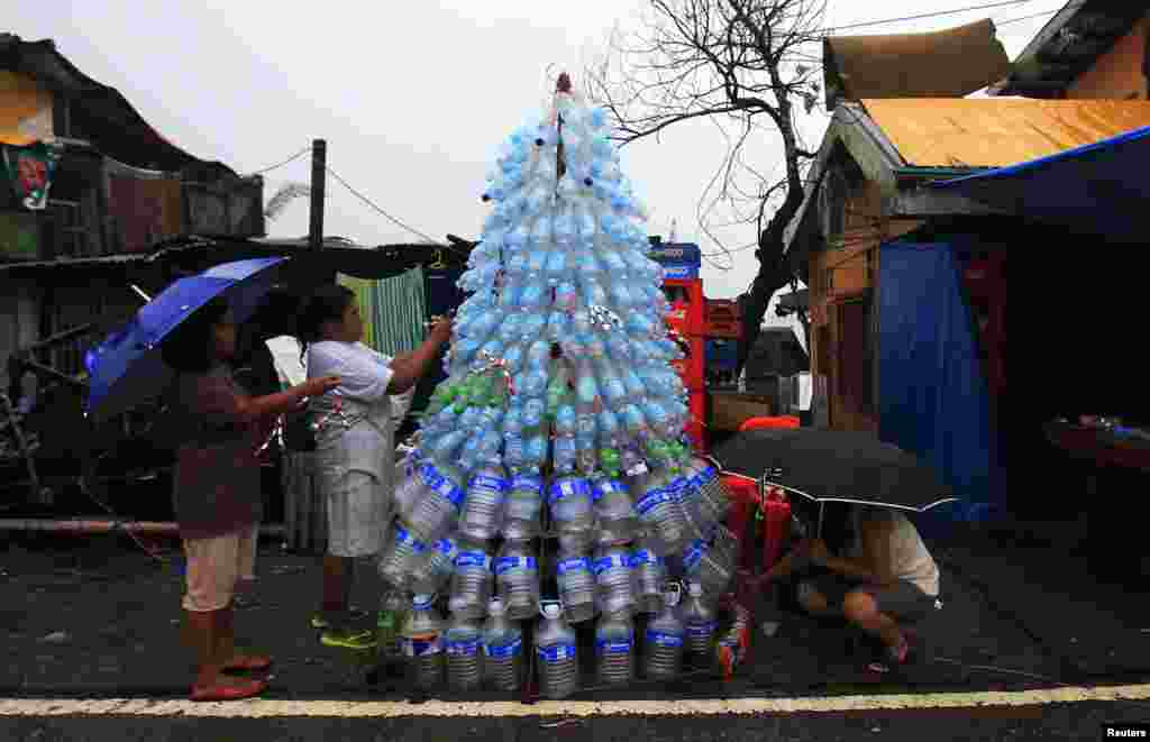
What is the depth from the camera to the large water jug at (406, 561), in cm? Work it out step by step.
Edge pixels: (413, 528), (397, 591)
True span across the view ~ 33.7 cm
Span in pixels = sqrt((413 - 397)**2 + (591 - 528)**2) = 65 px
Focal length ~ 820 px
Distance = focal length * true span / span in pixels = 820 * 33.7 / 65 = 425.1 cm
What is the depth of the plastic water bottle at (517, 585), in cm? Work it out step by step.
Edge pixels: (515, 541), (520, 619)
True span across the view ~ 38.6 cm
Span in pixels = sqrt((520 - 515)**2 + (619 - 541)**2) = 78 px
Distance = focal length * true span / span in pixels = 820 * 38.6 / 78 = 405.8 cm
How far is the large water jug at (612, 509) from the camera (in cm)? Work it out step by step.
Edge pixels: (612, 479), (614, 546)
True span across the view ~ 34.0 cm
Span in pixels = sqrt((614 - 612)**2 + (546 - 479)**2) = 67 px
Distance = focal length * true span / span in pixels = 820 * 34.0 / 67 = 416.1 cm
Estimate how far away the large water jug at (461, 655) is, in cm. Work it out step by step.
Edge pixels: (460, 620), (465, 691)
True span across the view ~ 34.9 cm
Span in pixels = sqrt((465 - 460)**2 + (691 - 620)**2) = 71 px
Distance = focal length * true span / span in pixels = 820 * 34.9 / 71 = 403.1 cm
